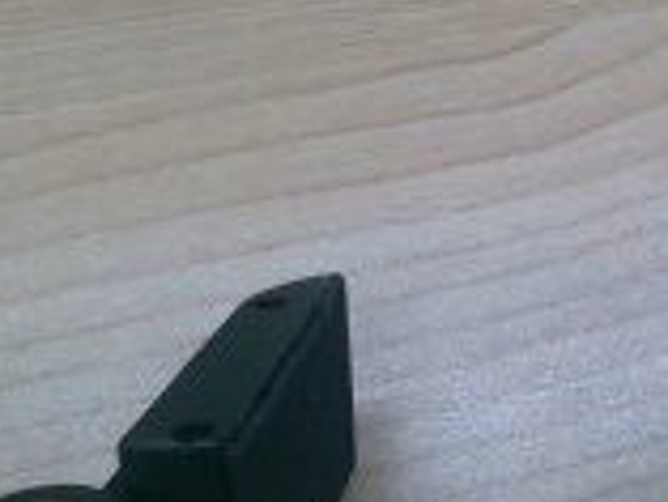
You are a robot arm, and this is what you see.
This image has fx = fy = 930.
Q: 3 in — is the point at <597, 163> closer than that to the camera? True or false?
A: false
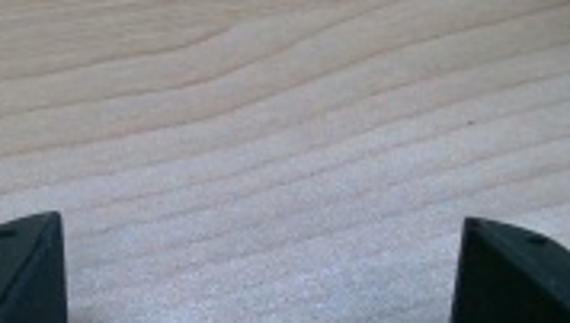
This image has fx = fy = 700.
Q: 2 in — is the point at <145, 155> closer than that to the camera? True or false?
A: false
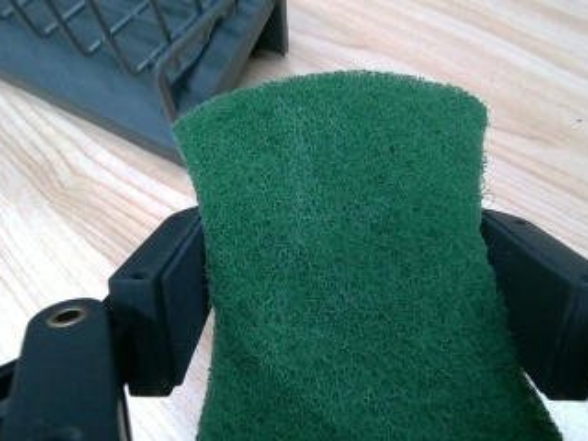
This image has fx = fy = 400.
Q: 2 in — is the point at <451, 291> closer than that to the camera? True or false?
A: false
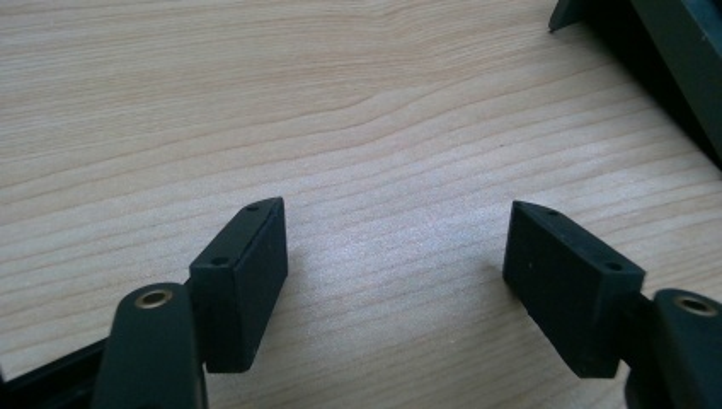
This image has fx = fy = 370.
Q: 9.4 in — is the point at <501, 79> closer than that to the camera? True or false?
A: true
